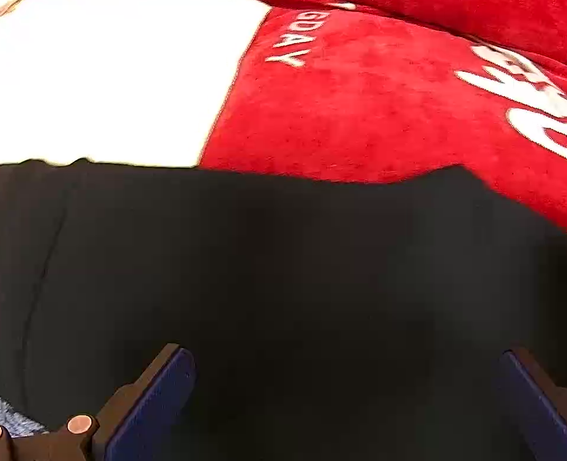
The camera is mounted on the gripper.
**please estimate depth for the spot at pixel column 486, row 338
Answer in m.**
0.152

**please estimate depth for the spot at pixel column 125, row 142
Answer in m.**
0.242

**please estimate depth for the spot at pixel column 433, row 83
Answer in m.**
0.293

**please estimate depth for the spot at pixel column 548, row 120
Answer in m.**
0.281

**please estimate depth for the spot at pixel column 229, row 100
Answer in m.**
0.272

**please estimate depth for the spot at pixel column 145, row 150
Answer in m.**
0.239

